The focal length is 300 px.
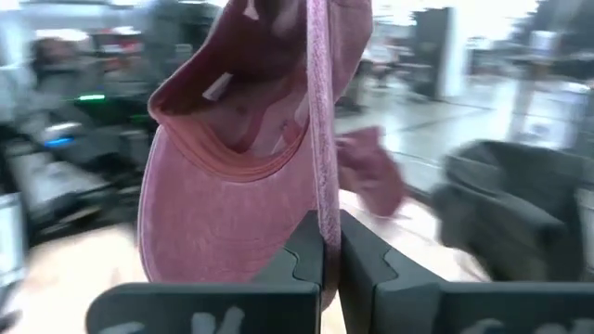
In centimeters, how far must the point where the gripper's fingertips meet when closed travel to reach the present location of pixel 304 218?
1.4

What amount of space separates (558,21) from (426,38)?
167.7cm

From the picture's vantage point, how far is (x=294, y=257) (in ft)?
0.23

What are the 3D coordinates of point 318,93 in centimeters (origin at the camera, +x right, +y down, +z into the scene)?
(0.6, -2.2, 9.0)

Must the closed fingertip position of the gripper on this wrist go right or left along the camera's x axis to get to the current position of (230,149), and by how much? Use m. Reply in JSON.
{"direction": "left", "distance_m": 0.050}

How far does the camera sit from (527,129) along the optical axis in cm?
324.8

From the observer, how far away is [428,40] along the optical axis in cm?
419.5

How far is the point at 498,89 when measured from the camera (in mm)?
3811

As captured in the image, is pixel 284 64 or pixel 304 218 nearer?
pixel 304 218

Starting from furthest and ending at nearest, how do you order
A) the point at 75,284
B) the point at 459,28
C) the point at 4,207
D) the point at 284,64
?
the point at 459,28, the point at 4,207, the point at 75,284, the point at 284,64

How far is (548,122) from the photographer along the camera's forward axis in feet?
10.06

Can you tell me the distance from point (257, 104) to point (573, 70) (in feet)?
12.19

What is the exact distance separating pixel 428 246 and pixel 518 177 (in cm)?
22.7

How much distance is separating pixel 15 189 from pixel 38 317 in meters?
0.25

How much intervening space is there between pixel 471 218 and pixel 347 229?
270 mm

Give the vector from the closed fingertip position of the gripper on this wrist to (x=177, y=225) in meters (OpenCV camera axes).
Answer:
(-0.078, 0.014, 0.058)

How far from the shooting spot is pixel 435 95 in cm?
436.3

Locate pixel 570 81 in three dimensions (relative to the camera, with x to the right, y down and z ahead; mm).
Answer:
(2550, -817, 2785)

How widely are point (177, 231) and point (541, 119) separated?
4066 millimetres

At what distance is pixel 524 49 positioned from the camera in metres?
3.00

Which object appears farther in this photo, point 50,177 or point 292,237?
point 50,177

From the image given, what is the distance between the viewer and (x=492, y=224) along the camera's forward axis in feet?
0.91

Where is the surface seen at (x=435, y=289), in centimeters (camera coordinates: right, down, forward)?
(1.8, 1.6, 3.9)

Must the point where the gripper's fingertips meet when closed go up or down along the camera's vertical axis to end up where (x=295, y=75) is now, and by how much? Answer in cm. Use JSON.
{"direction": "up", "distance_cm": 7.0}

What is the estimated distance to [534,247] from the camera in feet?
0.82

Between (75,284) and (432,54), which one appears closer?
(75,284)

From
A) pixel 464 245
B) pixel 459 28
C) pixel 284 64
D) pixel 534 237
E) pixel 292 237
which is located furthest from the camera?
pixel 459 28
